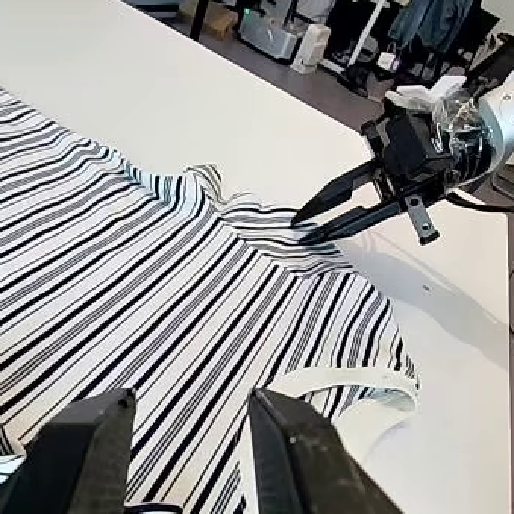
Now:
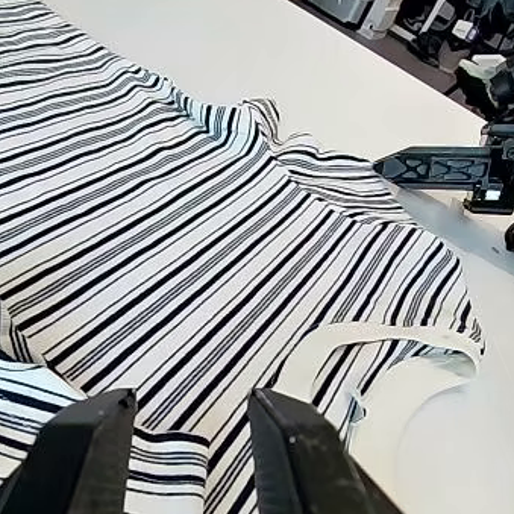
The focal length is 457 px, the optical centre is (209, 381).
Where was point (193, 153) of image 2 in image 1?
[146, 221]
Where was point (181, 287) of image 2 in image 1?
[145, 354]
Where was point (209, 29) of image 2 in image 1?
[152, 94]
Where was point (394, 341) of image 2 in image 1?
[340, 388]
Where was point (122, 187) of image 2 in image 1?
[82, 261]
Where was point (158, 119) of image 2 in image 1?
[111, 190]
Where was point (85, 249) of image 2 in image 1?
[52, 327]
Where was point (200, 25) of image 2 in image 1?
[144, 90]
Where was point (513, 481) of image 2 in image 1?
[457, 508]
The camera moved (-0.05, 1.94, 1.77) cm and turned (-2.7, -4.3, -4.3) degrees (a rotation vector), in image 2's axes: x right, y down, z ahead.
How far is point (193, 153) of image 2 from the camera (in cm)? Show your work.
Match in image 1: (146, 221)
Lens distortion: small
With the camera's turn undone = (146, 221) rotated by (2.7, 4.3, 4.3) degrees = (193, 194)
Parallax in y = 194 − 153 = 41 px
Pixels from centre = 194 − 381 = -187 px
Depth = (focal length × move down − pixels from centre × move ahead) ÷ parallax = (457 × 1.94 − (-187) × 1.77) ÷ 41 = (886.58 − (-330.99)) ÷ 41 = 1217.57 ÷ 41 = 29.7 cm
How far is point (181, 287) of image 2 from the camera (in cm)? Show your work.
Match in image 1: (145, 354)
Lens distortion: small
With the camera's turn undone = (145, 354) rotated by (2.7, 4.3, 4.3) degrees = (182, 329)
Parallax in y = 329 − 287 = 42 px
Pixels from centre = 329 − 381 = -52 px
Depth = (focal length × move down − pixels from centre × move ahead) ÷ parallax = (457 × 1.94 − (-52) × 1.77) ÷ 42 = (886.58 − (-92.04)) ÷ 42 = 978.62 ÷ 42 = 23.3 cm
